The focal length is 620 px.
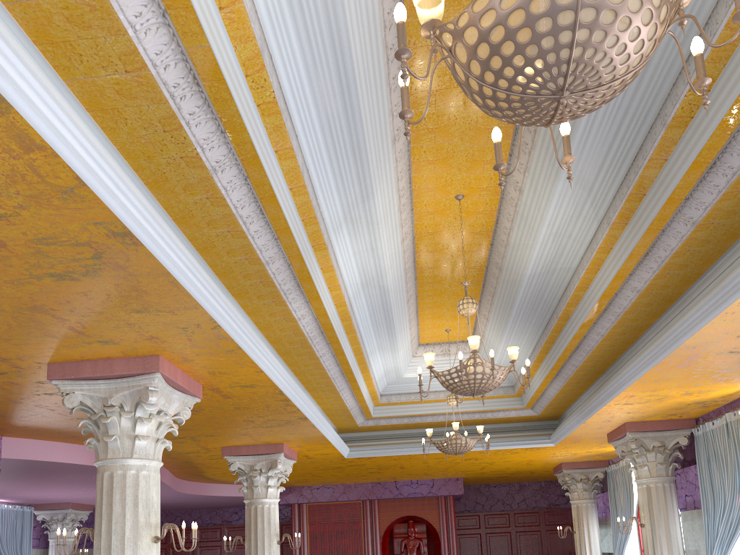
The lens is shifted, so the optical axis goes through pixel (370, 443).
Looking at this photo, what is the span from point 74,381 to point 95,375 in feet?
0.78

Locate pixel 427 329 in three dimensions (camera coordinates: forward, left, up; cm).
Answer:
(1004, -93, 186)

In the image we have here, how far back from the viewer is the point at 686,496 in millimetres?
10197

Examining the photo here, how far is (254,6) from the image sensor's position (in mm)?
3200

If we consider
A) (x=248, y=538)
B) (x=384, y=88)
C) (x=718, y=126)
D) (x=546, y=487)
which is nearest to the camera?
(x=718, y=126)

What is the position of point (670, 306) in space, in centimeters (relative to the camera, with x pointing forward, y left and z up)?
(641, -312, 142)

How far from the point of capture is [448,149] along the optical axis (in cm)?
552

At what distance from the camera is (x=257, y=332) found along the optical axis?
21.6 ft

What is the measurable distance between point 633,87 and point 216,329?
3.42 m

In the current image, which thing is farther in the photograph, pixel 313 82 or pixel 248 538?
pixel 248 538

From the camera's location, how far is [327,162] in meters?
4.75

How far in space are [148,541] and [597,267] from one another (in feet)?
16.4

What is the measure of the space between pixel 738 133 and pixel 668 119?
0.44 metres

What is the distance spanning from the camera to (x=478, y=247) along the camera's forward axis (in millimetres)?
7359

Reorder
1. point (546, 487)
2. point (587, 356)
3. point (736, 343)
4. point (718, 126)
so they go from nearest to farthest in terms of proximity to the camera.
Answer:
point (718, 126) < point (736, 343) < point (587, 356) < point (546, 487)

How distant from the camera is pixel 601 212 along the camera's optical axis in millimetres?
5448

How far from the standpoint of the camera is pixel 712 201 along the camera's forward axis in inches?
174

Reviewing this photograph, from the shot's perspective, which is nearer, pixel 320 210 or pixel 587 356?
pixel 320 210

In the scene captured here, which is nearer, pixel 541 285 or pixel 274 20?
pixel 274 20

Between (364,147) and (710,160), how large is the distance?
240 cm

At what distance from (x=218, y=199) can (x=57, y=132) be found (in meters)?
1.53

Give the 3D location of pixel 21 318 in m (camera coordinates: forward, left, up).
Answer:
(4.53, 2.55, 0.92)

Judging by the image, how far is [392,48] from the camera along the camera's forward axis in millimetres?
4212
